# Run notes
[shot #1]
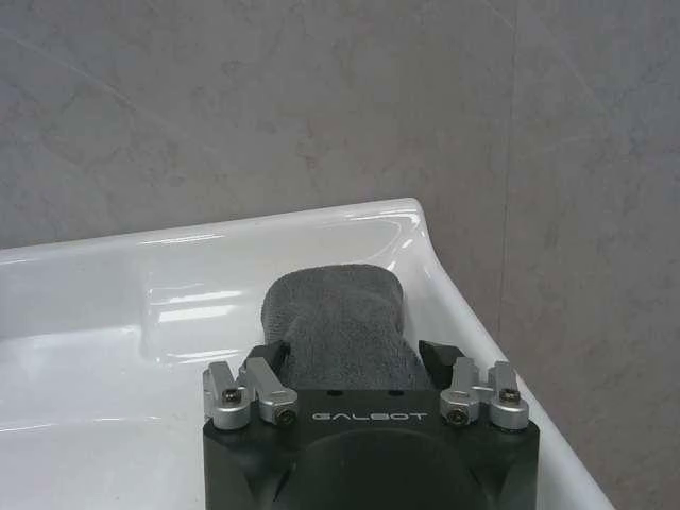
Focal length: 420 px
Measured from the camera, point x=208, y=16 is 27 centimetres away.
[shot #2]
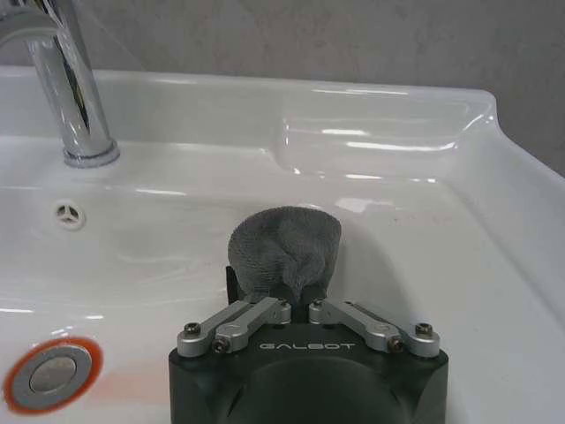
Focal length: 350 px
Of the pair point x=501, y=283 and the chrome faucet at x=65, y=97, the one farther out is the chrome faucet at x=65, y=97.
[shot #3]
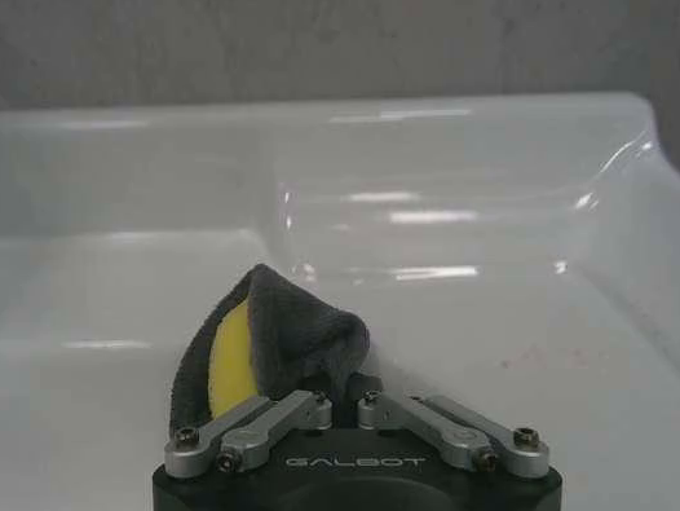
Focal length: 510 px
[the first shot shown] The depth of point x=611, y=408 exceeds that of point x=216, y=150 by 14 centimetres.
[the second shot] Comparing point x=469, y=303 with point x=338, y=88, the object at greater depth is point x=338, y=88.
